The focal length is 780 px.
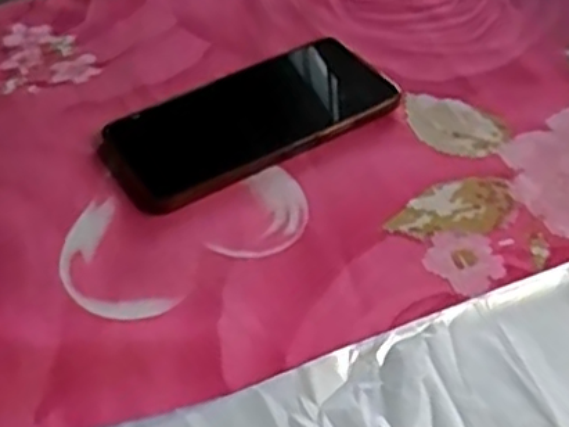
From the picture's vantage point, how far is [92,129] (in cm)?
45.1

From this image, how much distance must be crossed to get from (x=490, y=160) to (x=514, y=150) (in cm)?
1.6

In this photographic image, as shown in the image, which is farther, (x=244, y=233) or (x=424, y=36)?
(x=424, y=36)

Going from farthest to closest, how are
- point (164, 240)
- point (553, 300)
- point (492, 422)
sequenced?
point (164, 240) → point (553, 300) → point (492, 422)

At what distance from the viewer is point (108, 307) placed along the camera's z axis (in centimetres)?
36.5

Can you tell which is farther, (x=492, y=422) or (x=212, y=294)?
(x=212, y=294)

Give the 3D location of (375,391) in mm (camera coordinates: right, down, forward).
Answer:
(38, 75, 328)

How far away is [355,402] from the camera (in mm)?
326

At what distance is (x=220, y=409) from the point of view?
1.065 feet

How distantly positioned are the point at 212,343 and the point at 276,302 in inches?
1.46

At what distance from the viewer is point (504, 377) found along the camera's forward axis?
33.1cm

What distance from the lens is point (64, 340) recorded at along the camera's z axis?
34.9 cm

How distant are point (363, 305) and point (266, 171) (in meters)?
0.099

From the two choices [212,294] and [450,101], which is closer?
[212,294]

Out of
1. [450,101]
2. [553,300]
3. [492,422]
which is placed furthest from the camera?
[450,101]

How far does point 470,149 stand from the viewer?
0.440 metres

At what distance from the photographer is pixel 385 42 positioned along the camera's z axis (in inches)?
19.95

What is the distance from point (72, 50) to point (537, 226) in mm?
309

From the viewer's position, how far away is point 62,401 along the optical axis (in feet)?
1.095

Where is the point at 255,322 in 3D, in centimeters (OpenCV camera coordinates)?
(-1.3, 5.0, 36.0)

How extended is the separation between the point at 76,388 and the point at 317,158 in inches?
7.07

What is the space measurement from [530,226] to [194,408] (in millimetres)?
192

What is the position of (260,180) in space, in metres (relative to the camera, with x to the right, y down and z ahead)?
(-0.013, -0.018, 0.421)
